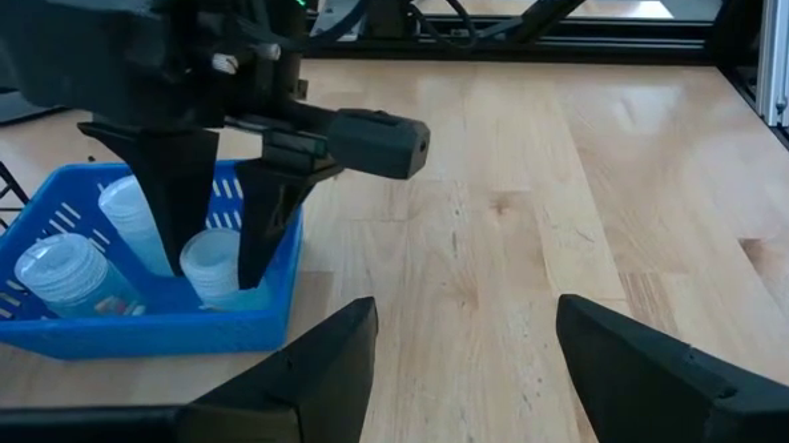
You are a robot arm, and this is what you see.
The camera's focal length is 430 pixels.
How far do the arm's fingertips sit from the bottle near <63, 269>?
roughly 20.5 centimetres
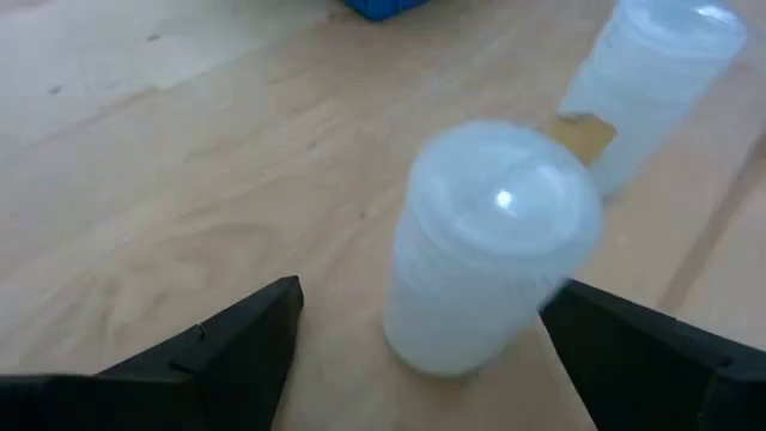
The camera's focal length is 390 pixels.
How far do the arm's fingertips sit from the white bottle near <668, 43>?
roughly 9.2 centimetres
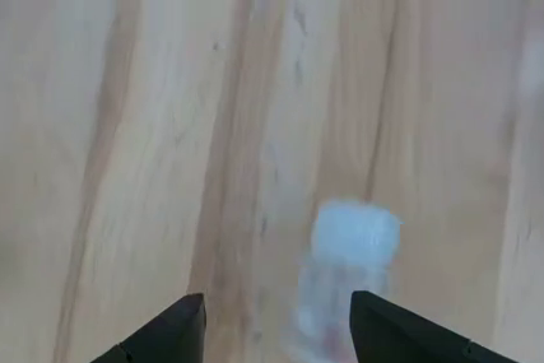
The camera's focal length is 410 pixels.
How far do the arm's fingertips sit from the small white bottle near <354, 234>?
roughly 8.0 centimetres
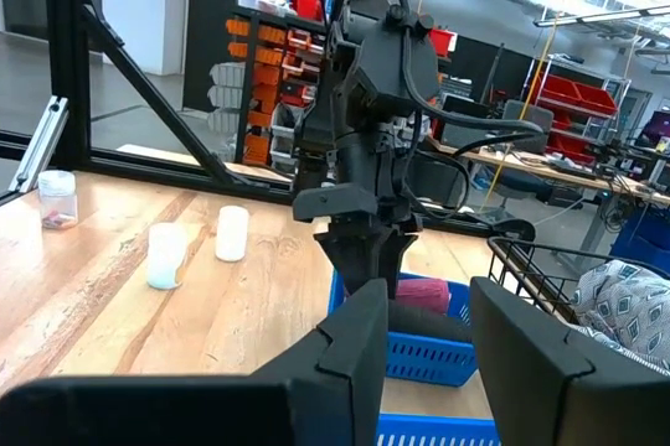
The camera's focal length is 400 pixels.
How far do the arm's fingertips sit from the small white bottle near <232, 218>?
roughly 41.8 centimetres
